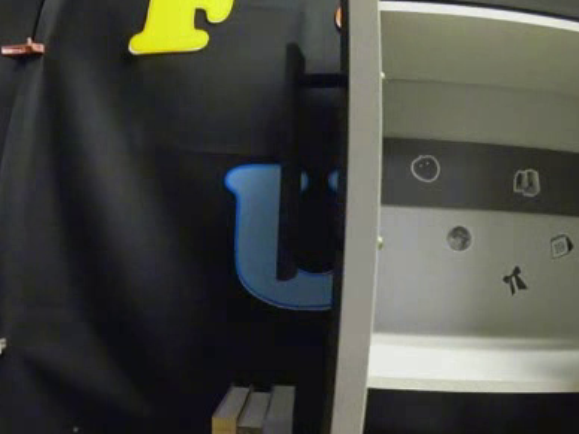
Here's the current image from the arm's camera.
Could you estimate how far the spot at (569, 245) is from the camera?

The spot at (569, 245) sits about 69.4 cm away.

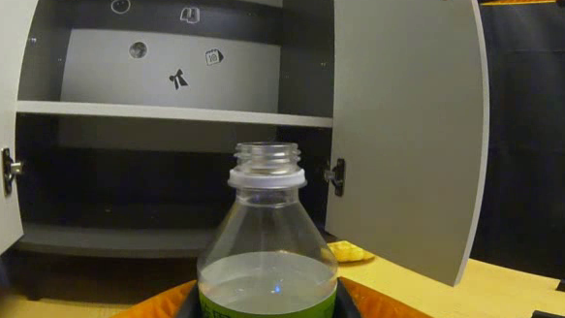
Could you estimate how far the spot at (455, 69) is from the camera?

The spot at (455, 69) sits about 26.7 cm away.

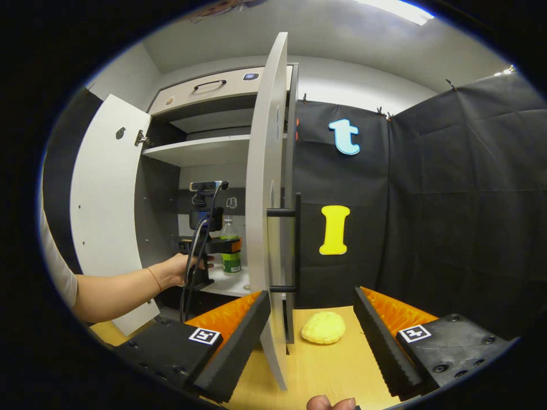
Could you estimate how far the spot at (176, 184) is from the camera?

The spot at (176, 184) sits about 76.0 cm away.

